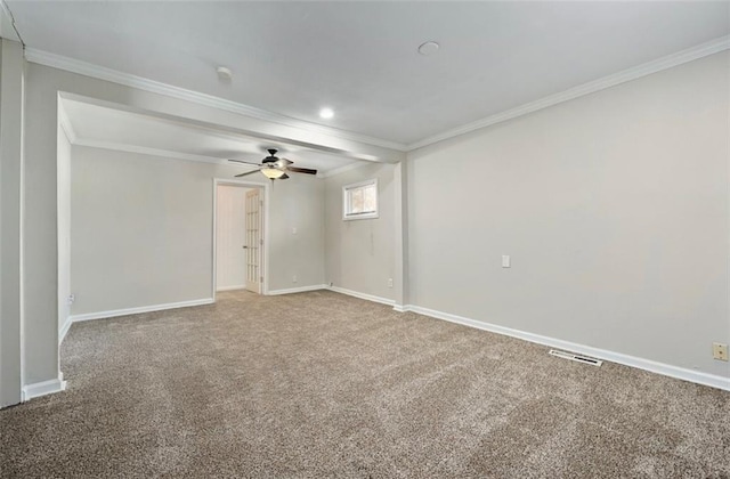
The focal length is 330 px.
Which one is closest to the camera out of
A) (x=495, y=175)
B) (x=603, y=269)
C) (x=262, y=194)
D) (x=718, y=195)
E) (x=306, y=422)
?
(x=306, y=422)

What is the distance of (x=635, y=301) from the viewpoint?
2805mm

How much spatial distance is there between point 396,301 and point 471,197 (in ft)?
6.42

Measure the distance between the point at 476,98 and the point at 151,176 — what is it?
4776mm

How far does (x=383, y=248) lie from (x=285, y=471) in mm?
4160

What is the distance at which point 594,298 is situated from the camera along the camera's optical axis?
3043 mm

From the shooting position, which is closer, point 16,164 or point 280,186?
point 16,164

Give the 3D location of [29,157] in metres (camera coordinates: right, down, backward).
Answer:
(-2.43, -0.59, -2.36)

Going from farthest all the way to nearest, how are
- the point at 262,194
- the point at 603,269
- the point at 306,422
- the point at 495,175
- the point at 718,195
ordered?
the point at 262,194 → the point at 495,175 → the point at 603,269 → the point at 718,195 → the point at 306,422

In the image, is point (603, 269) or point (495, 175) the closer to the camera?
point (603, 269)

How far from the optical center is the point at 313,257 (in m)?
6.94

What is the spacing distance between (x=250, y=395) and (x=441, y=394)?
1399 mm

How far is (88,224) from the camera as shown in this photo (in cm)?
456

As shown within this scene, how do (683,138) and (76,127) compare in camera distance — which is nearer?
(683,138)

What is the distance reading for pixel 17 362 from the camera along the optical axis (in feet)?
7.43

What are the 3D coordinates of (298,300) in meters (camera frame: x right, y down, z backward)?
(-1.18, 1.08, -5.77)

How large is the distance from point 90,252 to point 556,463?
5.72 metres

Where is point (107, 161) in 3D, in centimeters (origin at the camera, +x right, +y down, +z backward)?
(-371, -113, -469)

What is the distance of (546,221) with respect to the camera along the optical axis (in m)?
3.39

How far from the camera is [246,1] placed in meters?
1.93

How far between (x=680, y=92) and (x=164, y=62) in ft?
13.4

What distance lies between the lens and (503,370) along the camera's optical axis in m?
2.79

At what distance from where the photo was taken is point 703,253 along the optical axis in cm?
248
